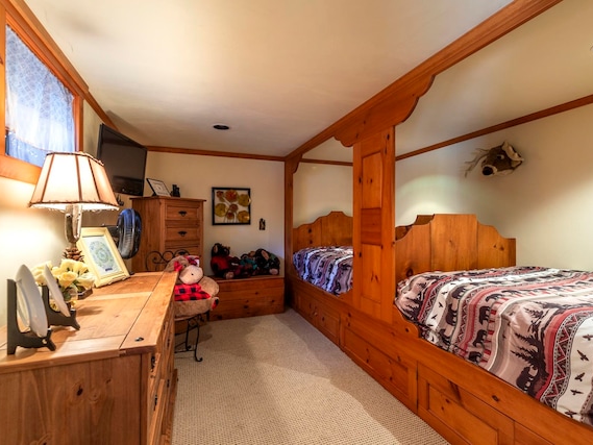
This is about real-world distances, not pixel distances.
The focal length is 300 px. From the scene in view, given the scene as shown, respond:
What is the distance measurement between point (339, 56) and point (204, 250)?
3156mm

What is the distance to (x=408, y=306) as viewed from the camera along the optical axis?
203 cm

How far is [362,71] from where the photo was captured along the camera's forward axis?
6.23ft

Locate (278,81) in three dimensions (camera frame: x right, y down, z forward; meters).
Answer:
(-0.12, -0.97, 2.07)

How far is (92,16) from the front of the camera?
1.43 metres

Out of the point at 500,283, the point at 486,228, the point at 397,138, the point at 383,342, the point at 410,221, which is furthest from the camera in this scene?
the point at 410,221

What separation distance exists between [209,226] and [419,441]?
11.0 ft

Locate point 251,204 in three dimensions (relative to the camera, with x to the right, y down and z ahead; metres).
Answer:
(-0.65, -0.26, 4.37)

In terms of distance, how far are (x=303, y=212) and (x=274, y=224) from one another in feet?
1.64

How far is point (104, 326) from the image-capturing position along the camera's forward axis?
103 centimetres

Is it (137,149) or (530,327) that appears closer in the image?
(530,327)

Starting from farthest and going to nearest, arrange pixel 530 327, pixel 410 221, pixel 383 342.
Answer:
pixel 410 221 > pixel 383 342 > pixel 530 327

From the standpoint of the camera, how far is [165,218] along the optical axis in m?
3.25

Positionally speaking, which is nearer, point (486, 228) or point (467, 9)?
point (467, 9)

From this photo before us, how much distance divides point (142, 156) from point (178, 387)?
2.06m

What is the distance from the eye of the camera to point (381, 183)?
2.26 m

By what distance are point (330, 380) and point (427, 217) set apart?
1.64 m

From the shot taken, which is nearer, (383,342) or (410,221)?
(383,342)

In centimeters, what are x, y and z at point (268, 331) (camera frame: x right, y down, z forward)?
(-31, 123, 337)

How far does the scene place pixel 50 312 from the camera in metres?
0.99

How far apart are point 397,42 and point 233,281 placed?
3.11 meters

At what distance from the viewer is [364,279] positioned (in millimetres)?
2489

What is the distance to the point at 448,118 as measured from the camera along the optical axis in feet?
9.41
